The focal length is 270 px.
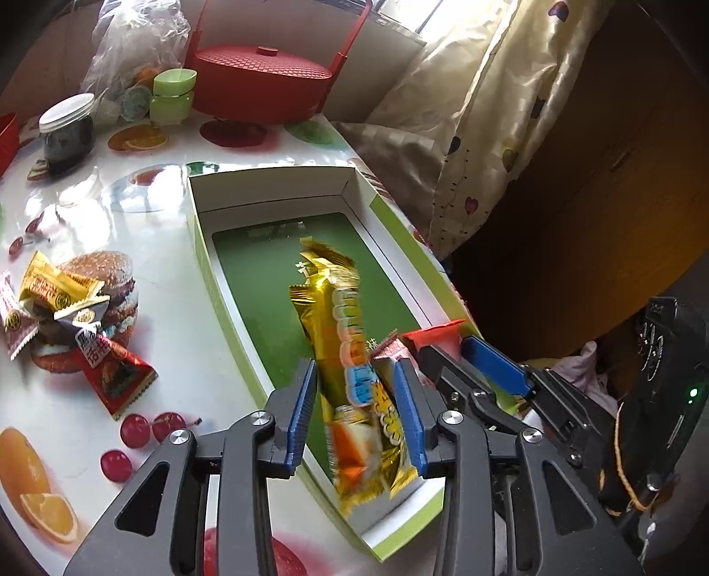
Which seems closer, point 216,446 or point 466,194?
point 216,446

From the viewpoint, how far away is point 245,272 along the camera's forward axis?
168mm

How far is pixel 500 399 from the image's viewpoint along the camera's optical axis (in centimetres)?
17.0

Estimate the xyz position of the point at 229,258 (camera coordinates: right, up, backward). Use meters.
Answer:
(-0.082, 0.027, -0.168)

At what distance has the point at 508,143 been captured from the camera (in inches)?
17.58

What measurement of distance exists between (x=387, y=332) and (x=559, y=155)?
28.78 inches

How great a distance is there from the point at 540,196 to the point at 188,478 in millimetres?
873

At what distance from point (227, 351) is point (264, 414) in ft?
0.25

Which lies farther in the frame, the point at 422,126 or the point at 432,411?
the point at 422,126

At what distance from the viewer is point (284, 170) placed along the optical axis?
19.0 centimetres

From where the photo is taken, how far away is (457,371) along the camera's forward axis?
0.442 ft

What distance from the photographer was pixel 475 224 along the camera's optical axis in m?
0.58

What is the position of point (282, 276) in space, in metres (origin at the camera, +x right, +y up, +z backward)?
(-0.047, 0.015, -0.180)

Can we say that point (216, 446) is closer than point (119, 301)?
Yes

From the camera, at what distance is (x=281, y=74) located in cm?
23.2

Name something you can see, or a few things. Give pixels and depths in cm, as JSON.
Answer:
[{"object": "gold snack bar", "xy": [344, 355], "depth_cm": 12.2}, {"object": "green-floored box", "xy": [200, 248], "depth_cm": 13.8}]

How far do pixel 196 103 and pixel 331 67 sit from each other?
0.704 ft

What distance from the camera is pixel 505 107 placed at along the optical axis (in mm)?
405
